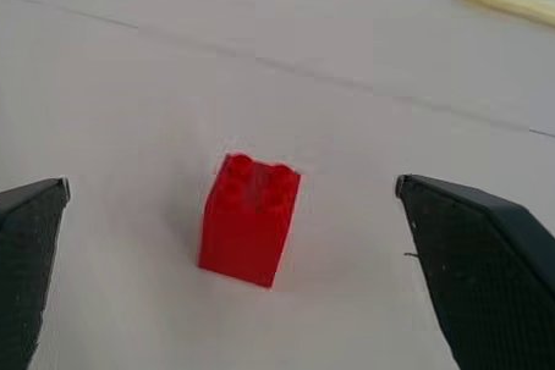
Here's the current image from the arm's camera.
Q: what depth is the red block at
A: approximately 16.2 cm
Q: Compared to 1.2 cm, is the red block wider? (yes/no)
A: yes
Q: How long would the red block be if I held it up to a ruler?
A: approximately 4.4 cm
